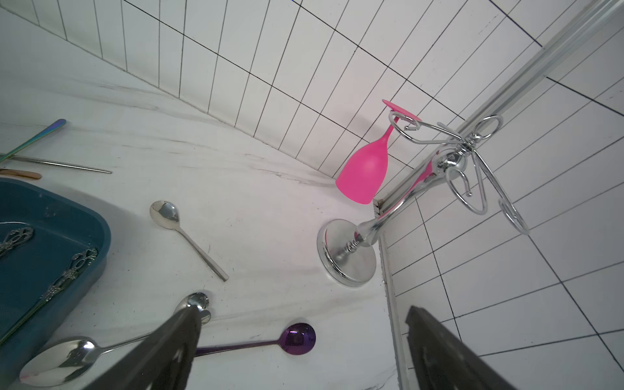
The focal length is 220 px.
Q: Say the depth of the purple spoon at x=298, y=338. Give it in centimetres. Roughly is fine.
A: Approximately 33 cm
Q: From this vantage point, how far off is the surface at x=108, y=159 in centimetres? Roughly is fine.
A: Approximately 38 cm
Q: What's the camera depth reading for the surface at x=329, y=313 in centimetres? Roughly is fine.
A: Approximately 40 cm
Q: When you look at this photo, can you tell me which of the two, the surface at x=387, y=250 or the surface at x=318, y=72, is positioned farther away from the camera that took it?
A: The surface at x=387, y=250
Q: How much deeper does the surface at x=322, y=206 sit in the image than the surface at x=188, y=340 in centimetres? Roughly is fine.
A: Approximately 48 cm
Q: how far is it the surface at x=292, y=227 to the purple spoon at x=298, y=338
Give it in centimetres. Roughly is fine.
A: Approximately 20 cm
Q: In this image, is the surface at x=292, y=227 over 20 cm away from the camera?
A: Yes
